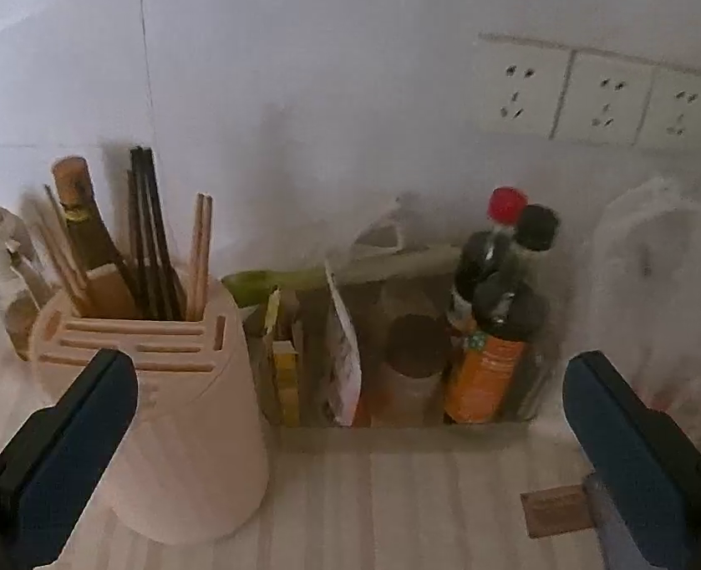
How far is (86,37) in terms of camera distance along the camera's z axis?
0.358 metres

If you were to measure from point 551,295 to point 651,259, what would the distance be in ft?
0.300

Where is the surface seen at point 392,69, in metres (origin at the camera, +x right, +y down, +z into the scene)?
(0.034, -0.172, 0.390)

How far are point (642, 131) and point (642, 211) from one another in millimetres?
127

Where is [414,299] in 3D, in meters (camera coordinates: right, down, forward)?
(0.062, 0.015, 0.497)

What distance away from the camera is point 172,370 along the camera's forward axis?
1.001 feet

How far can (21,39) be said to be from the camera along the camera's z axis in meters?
0.351

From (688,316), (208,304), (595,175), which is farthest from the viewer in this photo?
(595,175)

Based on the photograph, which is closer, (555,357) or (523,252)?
(523,252)

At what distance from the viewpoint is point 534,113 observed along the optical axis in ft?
1.363

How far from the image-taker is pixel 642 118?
416 mm

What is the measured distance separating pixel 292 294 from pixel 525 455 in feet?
0.938

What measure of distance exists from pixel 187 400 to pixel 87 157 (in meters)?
0.288

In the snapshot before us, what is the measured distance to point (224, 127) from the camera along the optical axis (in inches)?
16.67

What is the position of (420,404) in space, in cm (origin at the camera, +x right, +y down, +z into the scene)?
(6.3, 11.0, 46.0)

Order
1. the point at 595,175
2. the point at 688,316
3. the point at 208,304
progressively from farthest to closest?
the point at 595,175 > the point at 688,316 > the point at 208,304

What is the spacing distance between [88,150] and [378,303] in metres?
0.316

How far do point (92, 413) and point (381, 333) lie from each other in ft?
1.222

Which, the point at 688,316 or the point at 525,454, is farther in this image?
the point at 525,454

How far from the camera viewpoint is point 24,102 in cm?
39.4

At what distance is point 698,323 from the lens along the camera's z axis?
42.0 centimetres

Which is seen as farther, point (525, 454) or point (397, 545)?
point (525, 454)

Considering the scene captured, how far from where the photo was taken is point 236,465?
1.192 ft
